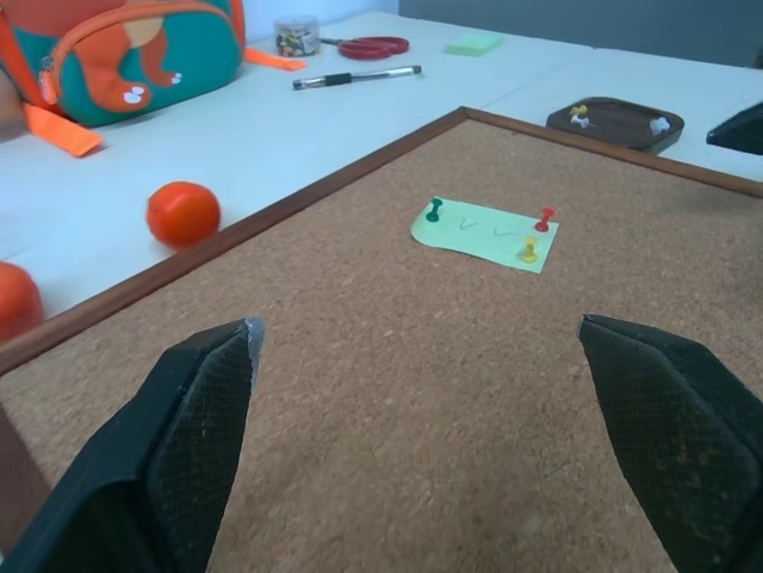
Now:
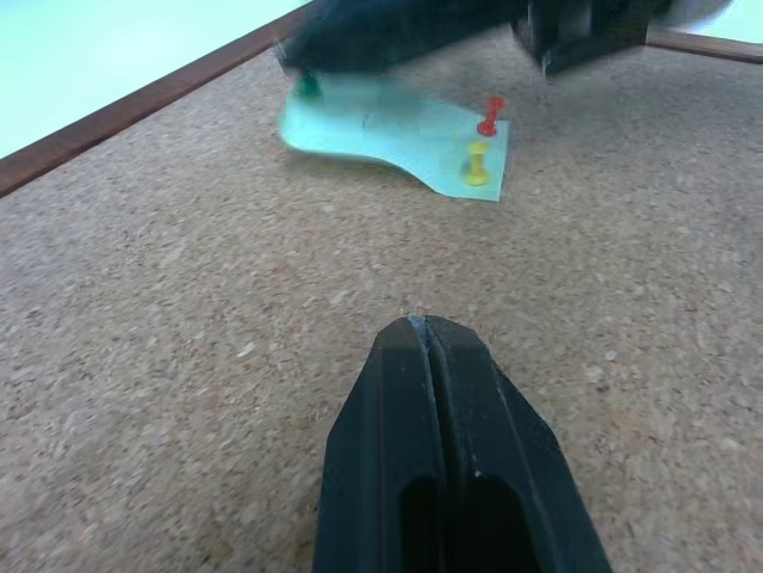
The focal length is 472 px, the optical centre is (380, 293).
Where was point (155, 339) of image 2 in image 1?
[341, 321]
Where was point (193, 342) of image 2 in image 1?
[361, 325]
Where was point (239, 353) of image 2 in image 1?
[384, 334]
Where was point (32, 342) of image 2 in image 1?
[280, 313]
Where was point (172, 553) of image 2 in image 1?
[354, 411]
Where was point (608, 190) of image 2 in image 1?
[612, 274]
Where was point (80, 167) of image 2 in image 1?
[292, 224]
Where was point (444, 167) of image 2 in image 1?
[509, 249]
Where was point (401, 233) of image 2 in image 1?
[477, 284]
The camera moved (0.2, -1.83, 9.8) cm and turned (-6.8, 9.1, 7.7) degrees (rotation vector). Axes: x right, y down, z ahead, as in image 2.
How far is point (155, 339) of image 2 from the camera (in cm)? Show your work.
Match in image 1: (341, 321)
Lens distortion: small
Without the rotation = (341, 321) rotated by (6.8, -9.1, -7.7) degrees = (265, 275)
Shift in x = 265 - 155 = 110 px
Pixels from centre = 265 - 380 = -115 px
Depth = (focal length * move right - pixels from centre * move ahead) / shift = (472 * 0.2 - (-115) * 9.8) / 110 = (94.4 - (-1127)) / 110 = 1221.4 / 110 = 11.1 cm
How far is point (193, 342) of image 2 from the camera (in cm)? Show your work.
Match in image 1: (361, 325)
Lens distortion: small
Without the rotation = (361, 325) rotated by (6.8, -9.1, -7.7) degrees = (286, 276)
Shift in x = 286 - 193 = 93 px
Pixels from centre = 286 - 380 = -94 px
Depth = (focal length * move right - pixels from centre * move ahead) / shift = (472 * 0.2 - (-94) * 9.8) / 93 = (94.4 - (-921.2)) / 93 = 1015.6 / 93 = 10.9 cm
